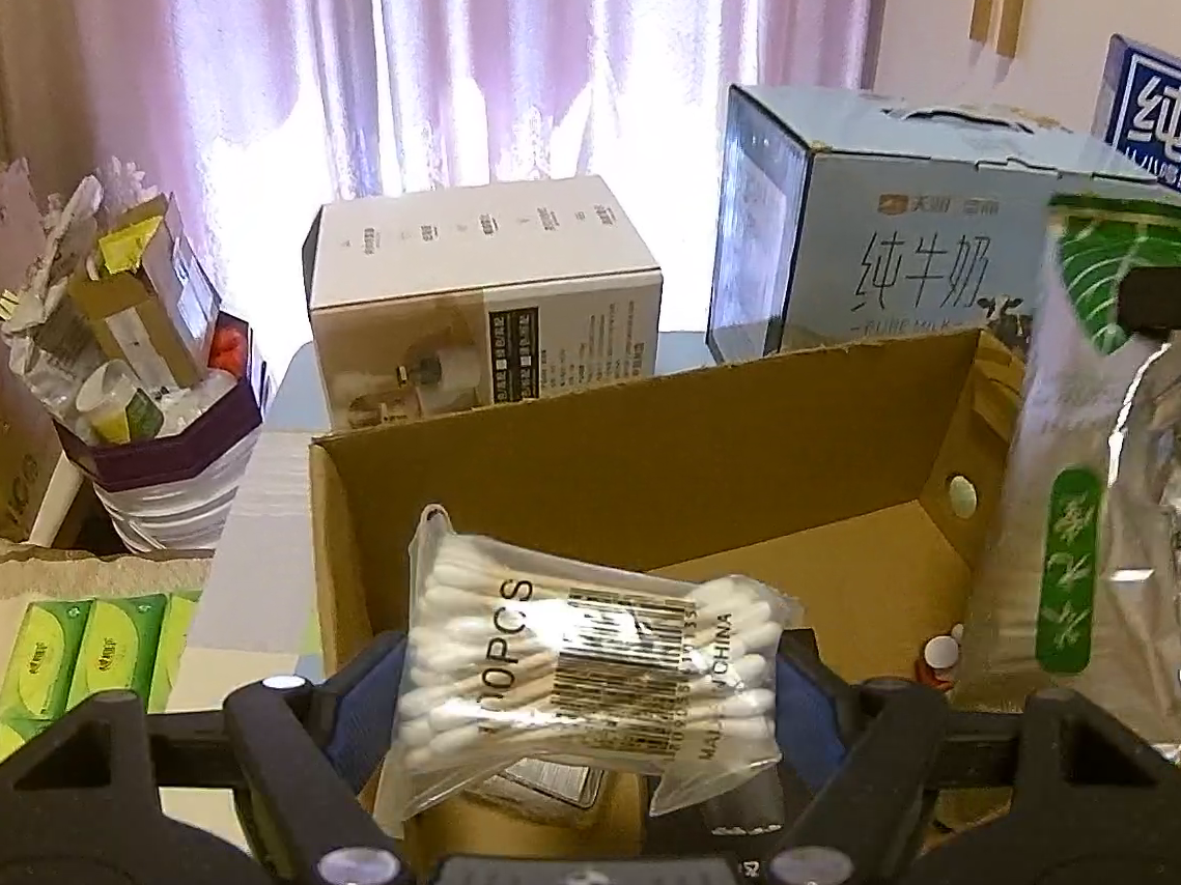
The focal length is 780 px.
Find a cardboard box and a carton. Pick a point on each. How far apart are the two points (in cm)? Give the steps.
Cardboard box: pixel (497, 293), depth ≈ 36.9 cm
Carton: pixel (837, 498), depth ≈ 41.5 cm
Difference in the image plane ≈ 20.9 cm
Depth difference = 41.5 - 36.9 = 4.6 cm
Straight-line distance = sqrt(difference in the image plane^2 + depth difference^2) = sqrt(20.9^2 + 4.6^2) = 21.4 cm
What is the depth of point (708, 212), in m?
1.365
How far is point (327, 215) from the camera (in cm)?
42.7
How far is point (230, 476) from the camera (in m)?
0.895
